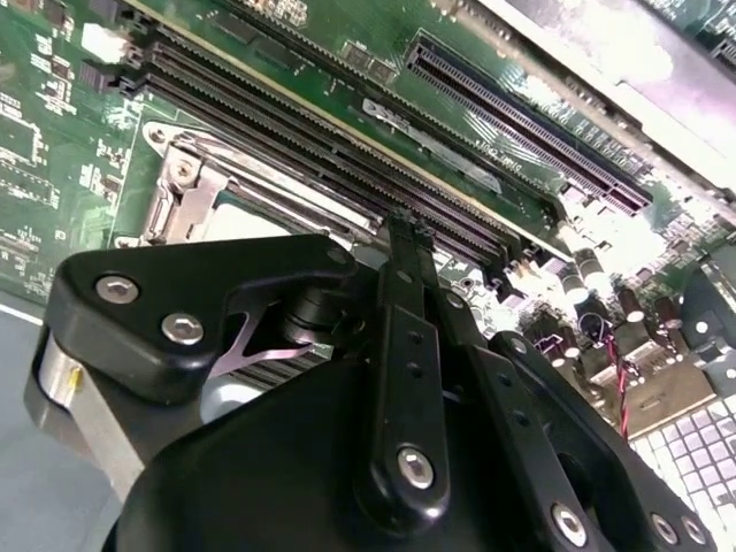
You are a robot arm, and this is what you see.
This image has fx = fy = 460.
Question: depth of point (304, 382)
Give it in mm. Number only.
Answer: 77

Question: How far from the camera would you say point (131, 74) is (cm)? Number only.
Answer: 13.0

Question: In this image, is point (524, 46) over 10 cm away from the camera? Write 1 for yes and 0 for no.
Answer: 0

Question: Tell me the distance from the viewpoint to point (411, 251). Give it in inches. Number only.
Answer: 5.4

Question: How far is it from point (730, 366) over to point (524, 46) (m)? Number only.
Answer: 0.157

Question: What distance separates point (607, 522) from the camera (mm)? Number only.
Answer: 80

